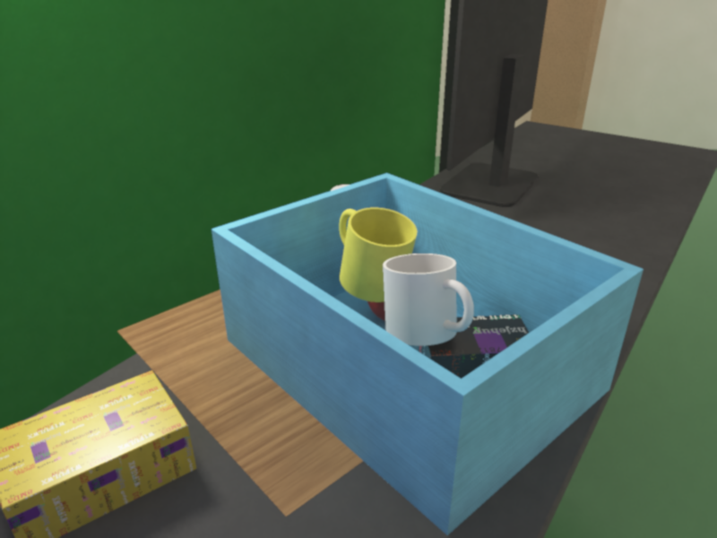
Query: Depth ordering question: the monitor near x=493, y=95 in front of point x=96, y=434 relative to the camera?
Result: no
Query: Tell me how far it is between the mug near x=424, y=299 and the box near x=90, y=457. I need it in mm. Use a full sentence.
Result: Between the mug near x=424, y=299 and the box near x=90, y=457, the distance is 356mm.
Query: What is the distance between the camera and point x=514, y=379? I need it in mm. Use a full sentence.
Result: In camera coordinates, point x=514, y=379 has a depth of 495mm.
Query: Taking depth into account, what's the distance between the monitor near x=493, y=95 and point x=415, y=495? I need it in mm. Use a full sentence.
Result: The monitor near x=493, y=95 and point x=415, y=495 are 851mm apart.
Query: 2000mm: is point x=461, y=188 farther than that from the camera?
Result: no
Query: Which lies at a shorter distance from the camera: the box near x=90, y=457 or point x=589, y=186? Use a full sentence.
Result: In the comparison between the box near x=90, y=457 and point x=589, y=186, the closer to the camera is the box near x=90, y=457.
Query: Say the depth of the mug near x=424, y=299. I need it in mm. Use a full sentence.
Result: Seen from the camera, the mug near x=424, y=299 lies at a depth of 600mm.
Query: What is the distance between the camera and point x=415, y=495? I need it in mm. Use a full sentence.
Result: The camera is separated from point x=415, y=495 by 544mm.
